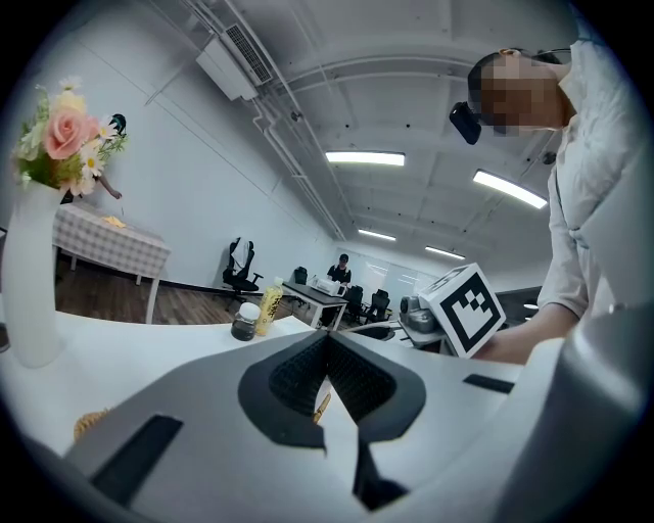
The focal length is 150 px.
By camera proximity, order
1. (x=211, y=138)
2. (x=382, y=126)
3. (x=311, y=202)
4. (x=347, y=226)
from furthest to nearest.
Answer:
(x=347, y=226) > (x=311, y=202) > (x=382, y=126) > (x=211, y=138)

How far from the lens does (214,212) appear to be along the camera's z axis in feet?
6.799

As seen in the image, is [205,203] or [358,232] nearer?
[205,203]

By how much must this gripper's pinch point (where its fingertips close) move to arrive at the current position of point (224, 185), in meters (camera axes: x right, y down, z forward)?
(-1.663, -1.242, 1.961)

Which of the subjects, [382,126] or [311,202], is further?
[311,202]

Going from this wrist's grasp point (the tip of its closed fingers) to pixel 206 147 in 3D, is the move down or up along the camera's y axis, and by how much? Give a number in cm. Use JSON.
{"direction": "up", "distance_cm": 166.7}

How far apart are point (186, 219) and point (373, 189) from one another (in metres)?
4.239

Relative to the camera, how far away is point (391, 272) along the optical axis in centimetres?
530.6

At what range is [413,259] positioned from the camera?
514.3 cm

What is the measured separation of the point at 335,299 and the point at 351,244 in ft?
12.825

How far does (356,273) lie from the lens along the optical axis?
5699 mm

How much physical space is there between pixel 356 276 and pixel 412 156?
13.804ft

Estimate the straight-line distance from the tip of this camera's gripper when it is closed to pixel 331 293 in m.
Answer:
2.526

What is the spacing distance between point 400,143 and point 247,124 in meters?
2.695

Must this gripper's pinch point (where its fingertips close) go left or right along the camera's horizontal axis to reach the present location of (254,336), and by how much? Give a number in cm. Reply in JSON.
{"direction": "left", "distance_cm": 24.9}

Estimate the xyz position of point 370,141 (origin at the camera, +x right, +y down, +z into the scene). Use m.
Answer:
(0.821, -2.250, 2.466)

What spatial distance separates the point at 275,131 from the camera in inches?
75.00

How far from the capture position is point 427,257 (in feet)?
16.370

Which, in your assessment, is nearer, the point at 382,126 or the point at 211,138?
the point at 211,138

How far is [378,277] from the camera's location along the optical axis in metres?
5.411

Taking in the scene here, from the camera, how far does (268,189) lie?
286.8 cm

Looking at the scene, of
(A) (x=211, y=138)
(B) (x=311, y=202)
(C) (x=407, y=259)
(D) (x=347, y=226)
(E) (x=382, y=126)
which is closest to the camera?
(A) (x=211, y=138)

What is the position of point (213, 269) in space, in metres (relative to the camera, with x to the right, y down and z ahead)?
(-1.972, 0.173, 2.307)

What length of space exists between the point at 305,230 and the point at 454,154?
12.808 ft

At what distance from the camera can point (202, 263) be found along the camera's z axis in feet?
6.938

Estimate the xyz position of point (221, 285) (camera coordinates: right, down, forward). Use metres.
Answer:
(-1.967, 0.490, 2.514)

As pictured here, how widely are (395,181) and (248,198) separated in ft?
10.782
